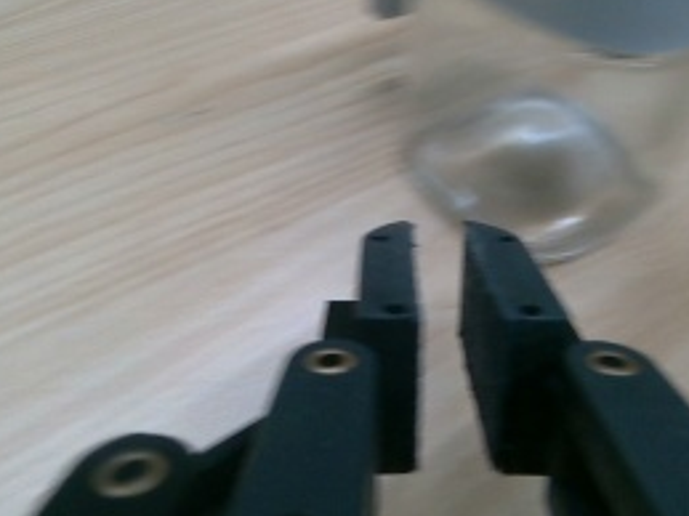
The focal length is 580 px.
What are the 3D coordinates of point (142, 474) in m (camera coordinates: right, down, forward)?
(-0.021, 0.022, 0.061)

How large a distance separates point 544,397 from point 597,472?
0.72 inches

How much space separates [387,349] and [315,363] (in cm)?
1.2

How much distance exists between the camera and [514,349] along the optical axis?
76 mm

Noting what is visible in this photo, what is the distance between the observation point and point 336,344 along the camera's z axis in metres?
0.08

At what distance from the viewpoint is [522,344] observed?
76mm

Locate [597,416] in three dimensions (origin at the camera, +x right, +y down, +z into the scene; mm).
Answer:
(27, 17, 61)

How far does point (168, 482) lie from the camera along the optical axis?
5.8 cm

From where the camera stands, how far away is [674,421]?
59 millimetres

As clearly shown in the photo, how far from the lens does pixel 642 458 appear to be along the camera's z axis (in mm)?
54

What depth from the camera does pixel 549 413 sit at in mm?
77

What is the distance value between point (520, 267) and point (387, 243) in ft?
0.09

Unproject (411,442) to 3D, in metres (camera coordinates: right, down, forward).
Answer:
(0.010, 0.027, 0.085)

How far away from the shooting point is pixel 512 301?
80 millimetres

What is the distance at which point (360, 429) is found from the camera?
0.06m
